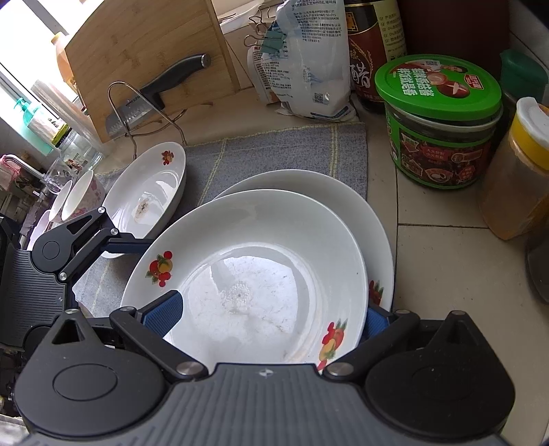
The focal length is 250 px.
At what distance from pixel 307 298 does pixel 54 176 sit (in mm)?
751

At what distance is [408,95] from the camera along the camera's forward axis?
12.9 centimetres

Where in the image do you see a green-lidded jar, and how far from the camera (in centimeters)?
[443,124], 11.6 centimeters

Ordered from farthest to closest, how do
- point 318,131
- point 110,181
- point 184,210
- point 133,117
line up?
point 110,181 → point 133,117 → point 184,210 → point 318,131

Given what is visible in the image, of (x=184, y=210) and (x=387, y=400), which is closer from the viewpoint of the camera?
(x=387, y=400)

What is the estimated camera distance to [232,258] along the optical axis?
0.571 ft

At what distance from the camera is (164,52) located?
0.259 metres

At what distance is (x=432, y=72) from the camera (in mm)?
132

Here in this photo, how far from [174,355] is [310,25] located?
9.97 inches

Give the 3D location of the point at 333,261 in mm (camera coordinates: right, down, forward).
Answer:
(36, 14, 132)

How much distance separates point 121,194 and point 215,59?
0.243 metres

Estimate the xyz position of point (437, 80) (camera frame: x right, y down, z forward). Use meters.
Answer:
(0.122, -0.109, 0.125)

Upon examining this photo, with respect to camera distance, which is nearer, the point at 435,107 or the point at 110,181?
the point at 435,107

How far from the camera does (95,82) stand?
32.9cm

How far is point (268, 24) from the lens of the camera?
0.229 meters

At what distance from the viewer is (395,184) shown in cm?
19.2

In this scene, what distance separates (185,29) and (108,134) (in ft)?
0.922

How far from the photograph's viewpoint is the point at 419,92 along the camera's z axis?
12.7cm
